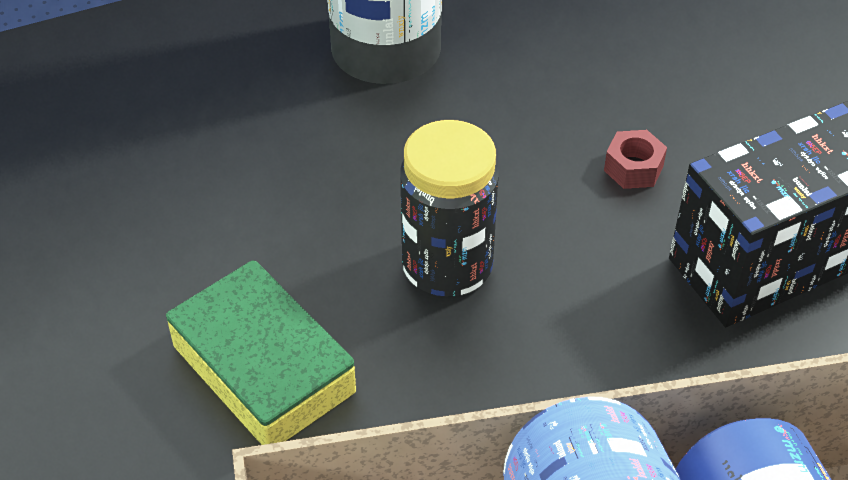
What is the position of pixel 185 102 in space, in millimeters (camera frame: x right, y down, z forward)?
(-184, -106, 1018)

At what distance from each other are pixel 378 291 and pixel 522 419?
224 millimetres

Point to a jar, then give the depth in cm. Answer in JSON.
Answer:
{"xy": [448, 207], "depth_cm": 82.1}

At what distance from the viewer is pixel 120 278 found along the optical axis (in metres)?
0.91

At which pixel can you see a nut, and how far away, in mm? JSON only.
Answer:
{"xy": [634, 169], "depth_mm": 945}

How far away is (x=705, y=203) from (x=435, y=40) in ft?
0.94

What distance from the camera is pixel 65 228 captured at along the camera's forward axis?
93.6 cm

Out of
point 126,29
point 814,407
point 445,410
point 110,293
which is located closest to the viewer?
point 814,407

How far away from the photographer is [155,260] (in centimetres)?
91.7

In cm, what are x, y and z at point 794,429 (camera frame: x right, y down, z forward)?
(19.7, 10.1, 70.5)

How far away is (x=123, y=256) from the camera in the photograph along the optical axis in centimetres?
91.9

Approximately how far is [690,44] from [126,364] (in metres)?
0.51

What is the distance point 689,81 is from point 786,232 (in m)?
0.24

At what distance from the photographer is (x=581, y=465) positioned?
2.072 feet

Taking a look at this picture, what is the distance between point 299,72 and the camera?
104.0 cm

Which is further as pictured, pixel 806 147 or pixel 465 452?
pixel 806 147

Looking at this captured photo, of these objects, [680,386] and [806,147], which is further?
[806,147]

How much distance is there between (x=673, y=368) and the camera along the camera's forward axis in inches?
33.77

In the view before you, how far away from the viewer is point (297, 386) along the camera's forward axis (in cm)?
80.7
